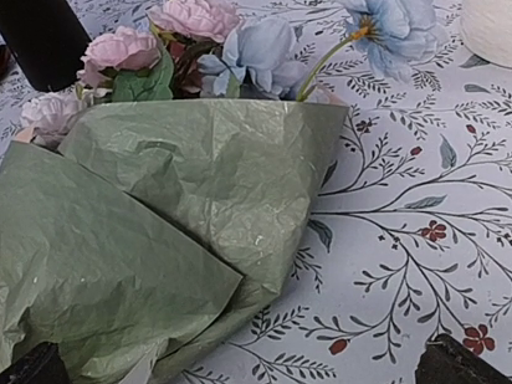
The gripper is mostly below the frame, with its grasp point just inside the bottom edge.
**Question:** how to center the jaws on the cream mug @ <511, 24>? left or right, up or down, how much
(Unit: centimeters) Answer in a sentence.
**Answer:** Aiming the tool tip at the cream mug @ <511, 24> without moving forward requires 22.4 cm right and 6.0 cm up.

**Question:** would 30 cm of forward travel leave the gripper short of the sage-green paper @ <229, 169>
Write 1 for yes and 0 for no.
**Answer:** 0

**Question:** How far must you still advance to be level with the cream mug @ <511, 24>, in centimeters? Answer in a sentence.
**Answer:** Along the gripper's pointing direction, the cream mug @ <511, 24> lies ahead of the fingertips by 24.1 cm.

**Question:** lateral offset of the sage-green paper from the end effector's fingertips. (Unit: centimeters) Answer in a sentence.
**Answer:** The left-right offset of the sage-green paper with respect to the end effector is 0.5 cm left.

